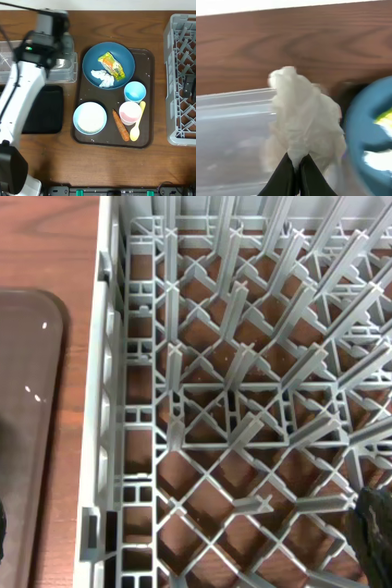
Which way must you shift to be aligned with the grey rack seen at [263, 392]: left or right?
Right
How far ahead, along the approach direction, is the grey rack seen at [263, 392] from the gripper fingers, in centimetres?
22.2 centimetres
